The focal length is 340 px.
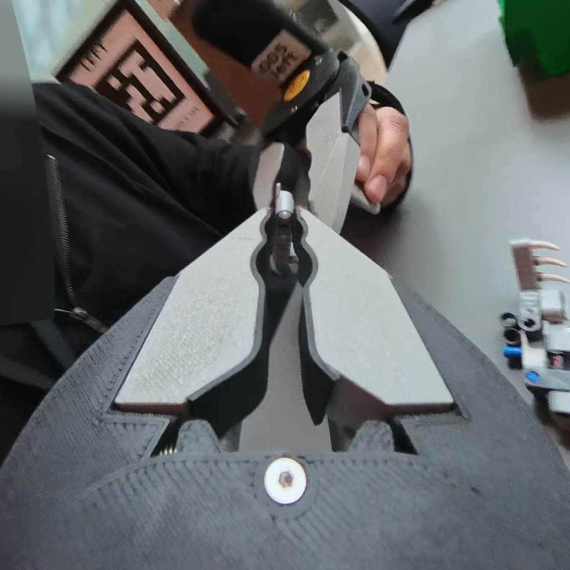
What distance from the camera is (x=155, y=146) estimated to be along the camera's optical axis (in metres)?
0.406

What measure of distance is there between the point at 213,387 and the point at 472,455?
0.152ft

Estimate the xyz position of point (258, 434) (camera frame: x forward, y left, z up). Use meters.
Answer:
(0.240, 0.017, -0.096)

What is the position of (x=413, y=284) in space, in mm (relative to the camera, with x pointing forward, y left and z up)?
(229, -85, 2)

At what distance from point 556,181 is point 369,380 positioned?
0.215 metres

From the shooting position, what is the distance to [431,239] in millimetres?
242

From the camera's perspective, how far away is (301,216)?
124 millimetres

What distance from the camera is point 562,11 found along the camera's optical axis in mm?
214

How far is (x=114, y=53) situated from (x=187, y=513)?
34.65 inches

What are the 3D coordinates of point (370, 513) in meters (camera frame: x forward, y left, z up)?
(0.051, -0.012, -0.030)

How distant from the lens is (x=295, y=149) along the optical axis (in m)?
0.226

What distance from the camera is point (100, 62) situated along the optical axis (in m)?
0.681

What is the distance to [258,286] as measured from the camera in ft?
0.305

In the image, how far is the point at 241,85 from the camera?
0.909 m

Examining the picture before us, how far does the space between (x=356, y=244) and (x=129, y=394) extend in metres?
0.251

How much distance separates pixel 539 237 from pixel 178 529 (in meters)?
0.219

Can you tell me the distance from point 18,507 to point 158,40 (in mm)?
832

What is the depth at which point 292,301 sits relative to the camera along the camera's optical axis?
0.303m
